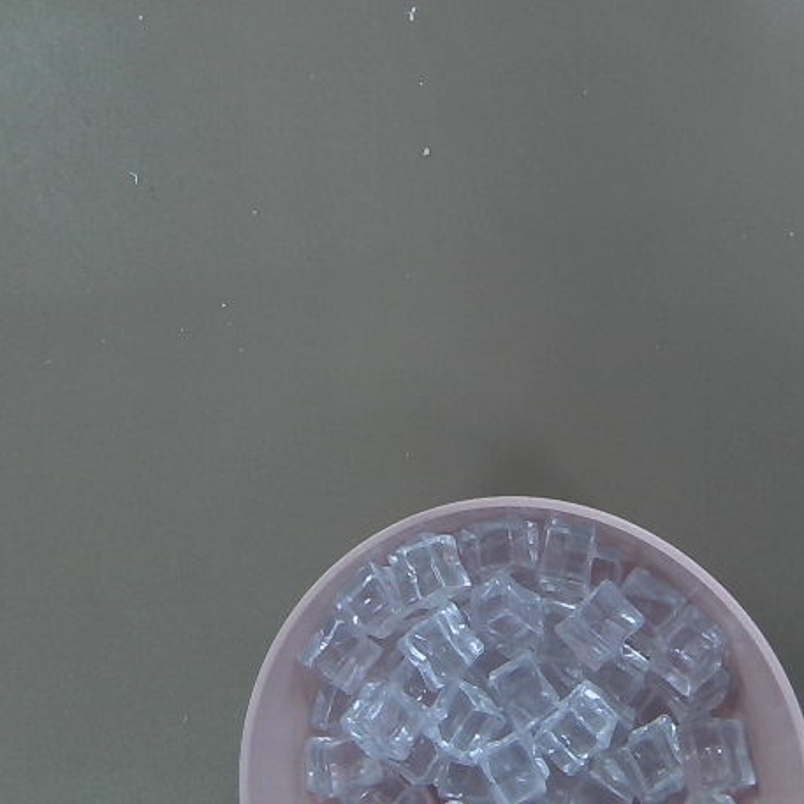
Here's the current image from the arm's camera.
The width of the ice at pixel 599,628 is 2.8 centimeters.
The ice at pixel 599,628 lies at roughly 31.3 centimeters from the camera.
